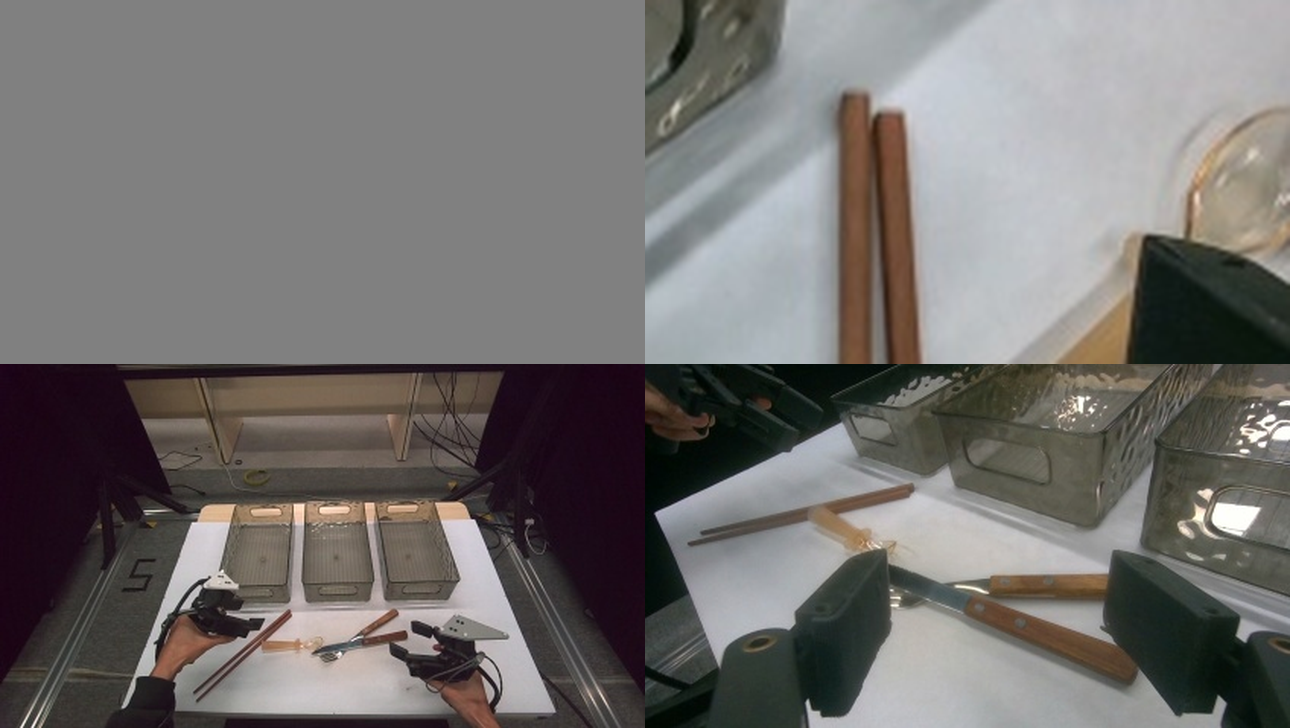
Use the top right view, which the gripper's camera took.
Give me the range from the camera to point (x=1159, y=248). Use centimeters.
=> Around 10.0 centimeters.
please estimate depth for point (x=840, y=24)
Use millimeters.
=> That's 218 millimeters.
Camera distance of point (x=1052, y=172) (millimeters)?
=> Around 215 millimeters.
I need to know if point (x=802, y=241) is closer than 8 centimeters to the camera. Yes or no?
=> No
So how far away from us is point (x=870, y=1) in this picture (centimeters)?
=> 22.4 centimeters, roughly.
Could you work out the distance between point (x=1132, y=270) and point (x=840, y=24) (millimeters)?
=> It comes to 97 millimeters.
